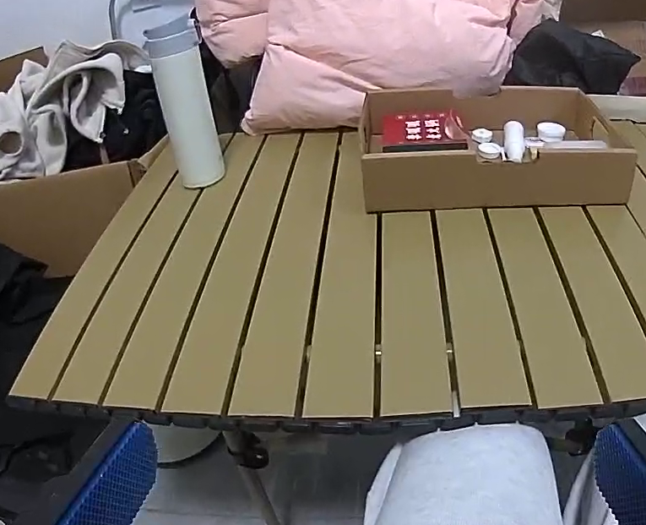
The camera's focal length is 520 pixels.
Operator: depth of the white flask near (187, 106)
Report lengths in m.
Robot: 0.601 m.
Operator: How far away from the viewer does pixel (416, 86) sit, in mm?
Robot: 696 mm.
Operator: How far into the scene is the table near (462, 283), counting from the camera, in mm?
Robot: 454 mm.
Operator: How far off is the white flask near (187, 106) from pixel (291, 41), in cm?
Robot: 19.3 cm.
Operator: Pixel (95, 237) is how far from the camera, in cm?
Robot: 81.4 cm.
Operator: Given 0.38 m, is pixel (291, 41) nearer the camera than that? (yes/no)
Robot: No.
